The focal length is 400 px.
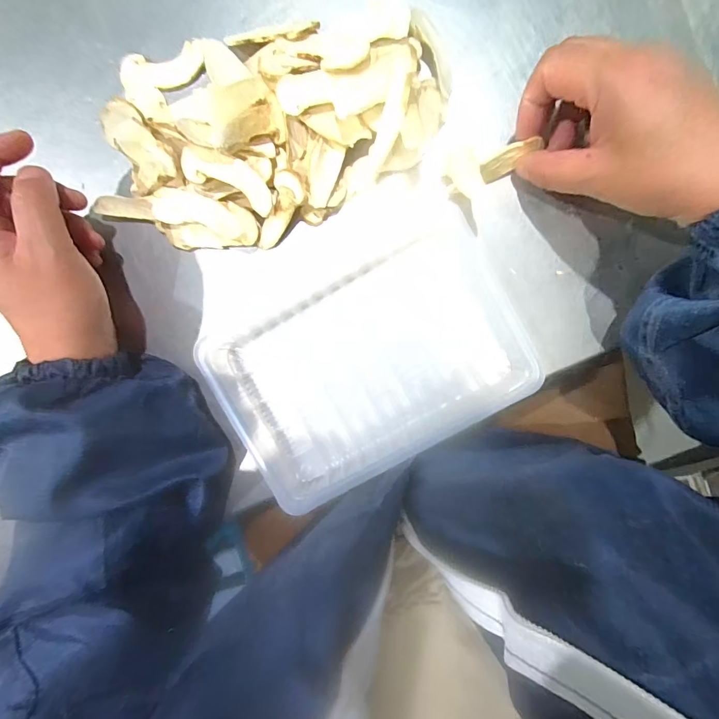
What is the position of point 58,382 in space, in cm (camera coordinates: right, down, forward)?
(-18.0, 1.4, 24.2)

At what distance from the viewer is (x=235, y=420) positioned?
0.291 metres

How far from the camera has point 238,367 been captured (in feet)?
1.008

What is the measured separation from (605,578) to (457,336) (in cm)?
17.6

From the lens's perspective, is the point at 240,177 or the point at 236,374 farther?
the point at 236,374

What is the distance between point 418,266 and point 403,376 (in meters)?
0.082

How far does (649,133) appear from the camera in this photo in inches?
7.87

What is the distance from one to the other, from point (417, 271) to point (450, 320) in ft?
0.144

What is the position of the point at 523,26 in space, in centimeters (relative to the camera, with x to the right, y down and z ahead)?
(11.4, -23.1, 28.0)

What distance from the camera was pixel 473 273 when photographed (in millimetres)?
297

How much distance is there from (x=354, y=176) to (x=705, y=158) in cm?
19.6

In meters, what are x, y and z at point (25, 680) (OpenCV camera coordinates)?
(-0.183, 0.176, 0.221)

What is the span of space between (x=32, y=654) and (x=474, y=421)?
0.978 ft

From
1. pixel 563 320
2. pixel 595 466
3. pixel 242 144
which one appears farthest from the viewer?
pixel 563 320

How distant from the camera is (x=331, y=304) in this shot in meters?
0.300

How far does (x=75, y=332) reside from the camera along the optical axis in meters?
0.250

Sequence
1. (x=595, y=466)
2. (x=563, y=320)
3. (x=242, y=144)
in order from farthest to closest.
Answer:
(x=563, y=320), (x=242, y=144), (x=595, y=466)

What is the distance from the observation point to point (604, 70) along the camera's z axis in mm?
204

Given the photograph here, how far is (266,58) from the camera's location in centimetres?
26.6

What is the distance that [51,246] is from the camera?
23.3 centimetres

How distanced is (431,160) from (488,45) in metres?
0.085

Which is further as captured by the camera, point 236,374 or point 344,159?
point 236,374
